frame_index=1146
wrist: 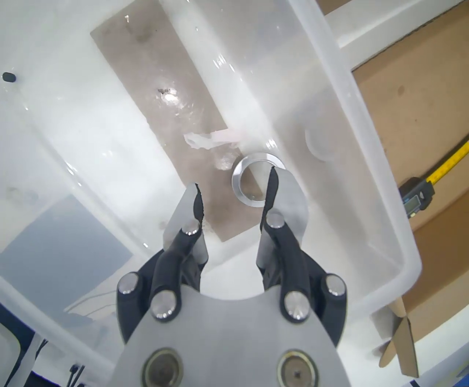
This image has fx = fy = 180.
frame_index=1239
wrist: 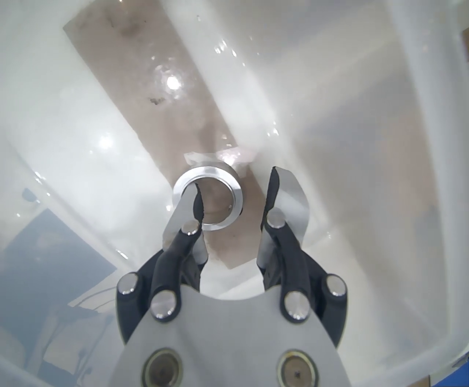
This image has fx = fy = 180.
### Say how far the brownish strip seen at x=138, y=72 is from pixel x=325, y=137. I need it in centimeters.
Close to 13.0 centimetres.

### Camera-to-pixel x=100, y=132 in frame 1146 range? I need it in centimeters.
About 14.5 centimetres.

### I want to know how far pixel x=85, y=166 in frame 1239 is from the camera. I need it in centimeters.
Roughly 12.2 centimetres from the viewpoint.

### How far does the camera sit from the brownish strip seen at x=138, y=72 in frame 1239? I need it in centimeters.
The depth is 10.3 centimetres.

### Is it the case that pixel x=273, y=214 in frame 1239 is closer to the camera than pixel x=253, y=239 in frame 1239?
Yep

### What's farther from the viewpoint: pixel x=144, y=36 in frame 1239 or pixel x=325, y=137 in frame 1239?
pixel x=325, y=137 in frame 1239

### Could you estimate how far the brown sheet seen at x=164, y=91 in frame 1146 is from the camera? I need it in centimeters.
About 14.0 centimetres.

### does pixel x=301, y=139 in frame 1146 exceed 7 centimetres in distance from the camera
Yep

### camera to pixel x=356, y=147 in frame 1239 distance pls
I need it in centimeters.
12.8 centimetres, roughly.

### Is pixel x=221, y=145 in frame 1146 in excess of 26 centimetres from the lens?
Nope

